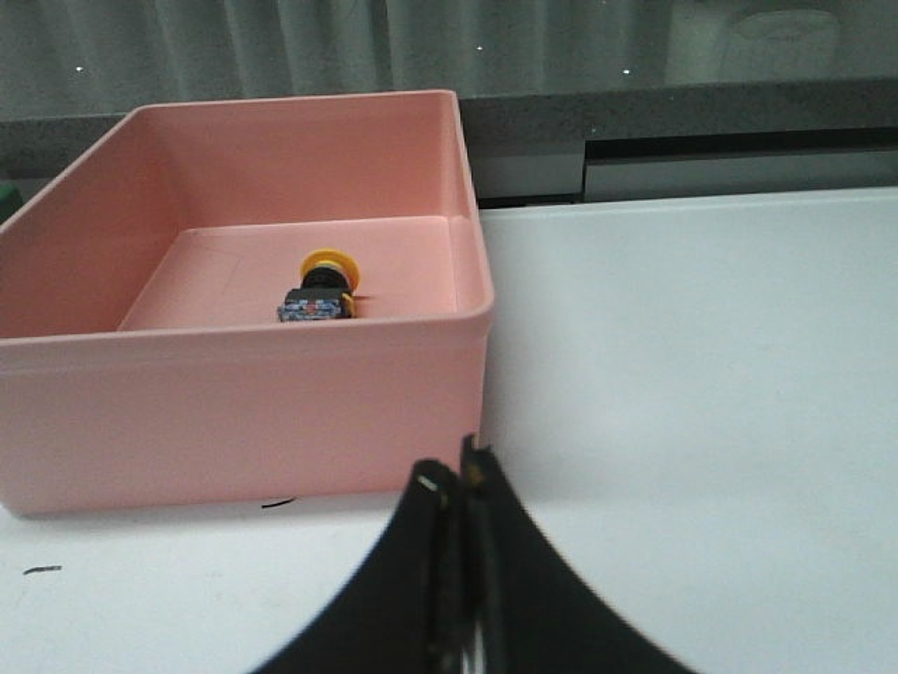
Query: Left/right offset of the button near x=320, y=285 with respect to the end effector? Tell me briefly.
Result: The TCP must translate sideways to align with the button near x=320, y=285, by 8 centimeters left.
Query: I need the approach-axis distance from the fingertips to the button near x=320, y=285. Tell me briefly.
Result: Looking down the gripper's axis, the fingertips are behind the button near x=320, y=285 by 31 centimeters.
